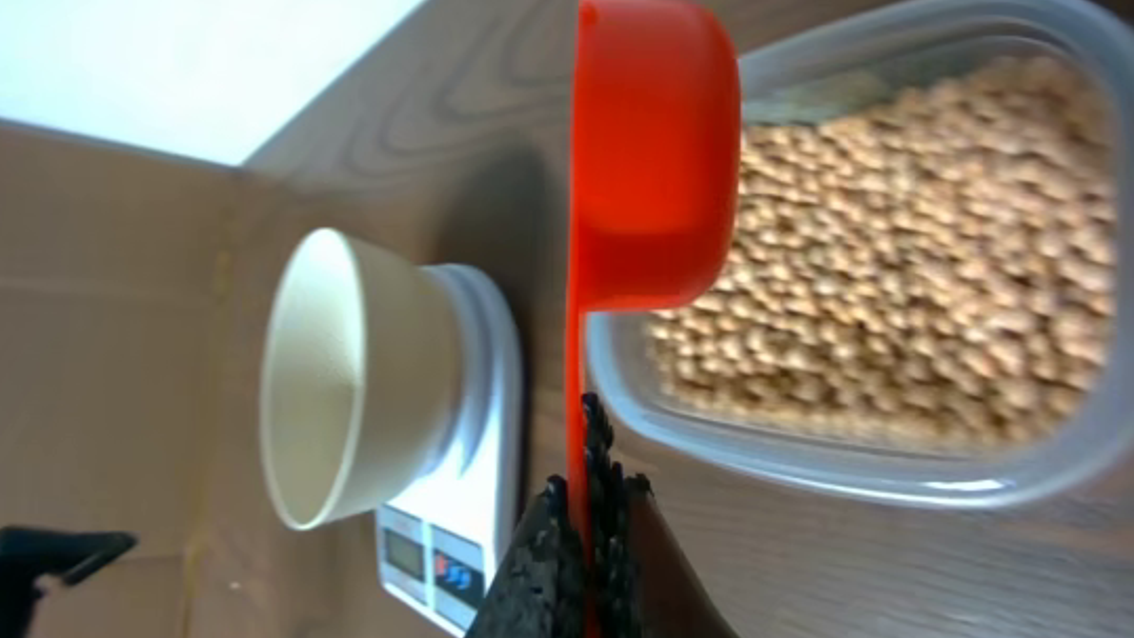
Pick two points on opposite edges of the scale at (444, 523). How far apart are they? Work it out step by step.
Actual size ≈ 21.3 cm
Opposite edges: (426, 615), (492, 285)
Apparent size = sqrt((492 - 426)^2 + (615 - 285)^2) = 337 px
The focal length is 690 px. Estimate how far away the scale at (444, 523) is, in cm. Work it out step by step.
Distance from the camera = focal length * actual size / apparent size = 690 * 21.3 / 337 = 43.6 cm
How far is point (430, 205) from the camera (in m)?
0.523
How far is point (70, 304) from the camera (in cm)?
95.6
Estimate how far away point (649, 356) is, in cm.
23.8
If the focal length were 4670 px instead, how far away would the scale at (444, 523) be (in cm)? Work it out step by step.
Distance from the camera = focal length * actual size / apparent size = 4670 * 21.3 / 337 = 295.2 cm
